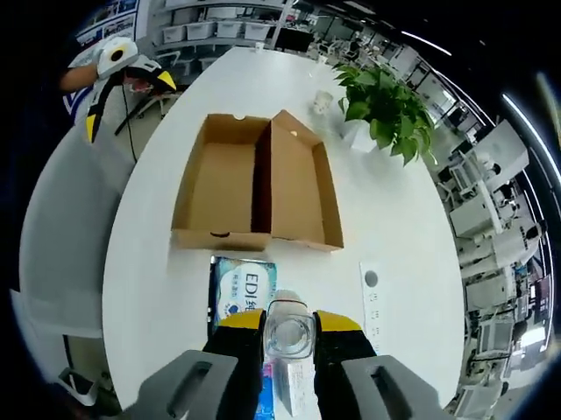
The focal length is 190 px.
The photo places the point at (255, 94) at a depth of 566 mm.
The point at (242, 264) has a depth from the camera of 269 mm.
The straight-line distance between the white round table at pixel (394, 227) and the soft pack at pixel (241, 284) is 457 mm.
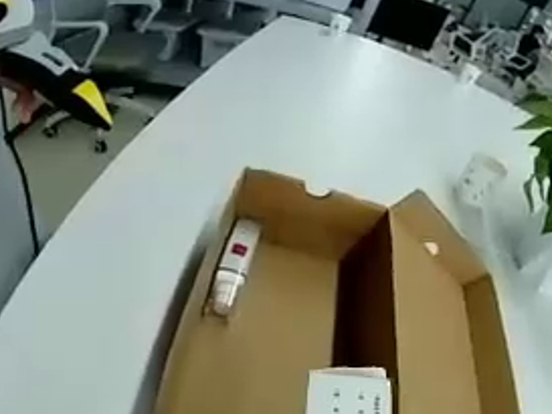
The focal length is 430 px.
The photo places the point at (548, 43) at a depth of 5142 mm.
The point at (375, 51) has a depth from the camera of 1394 mm.
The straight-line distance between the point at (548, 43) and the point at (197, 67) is 5369 mm.
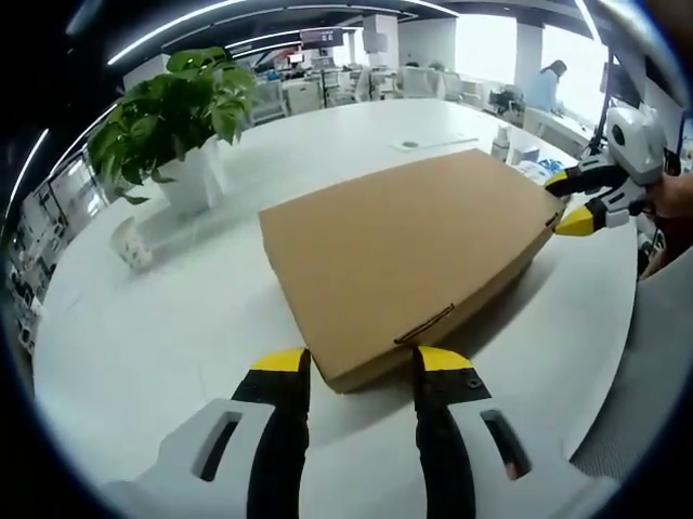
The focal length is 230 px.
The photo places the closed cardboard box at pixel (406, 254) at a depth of 144 mm.
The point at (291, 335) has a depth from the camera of 206 mm.
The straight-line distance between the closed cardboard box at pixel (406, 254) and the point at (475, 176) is 142 mm.
